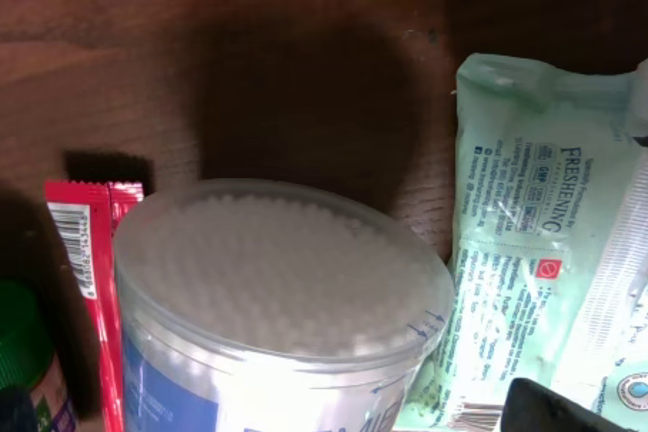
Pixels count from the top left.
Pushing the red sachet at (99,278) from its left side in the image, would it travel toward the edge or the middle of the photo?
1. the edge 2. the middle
2
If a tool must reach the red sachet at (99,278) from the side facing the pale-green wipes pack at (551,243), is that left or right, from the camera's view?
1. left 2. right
2
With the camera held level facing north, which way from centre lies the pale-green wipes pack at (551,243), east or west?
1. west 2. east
2
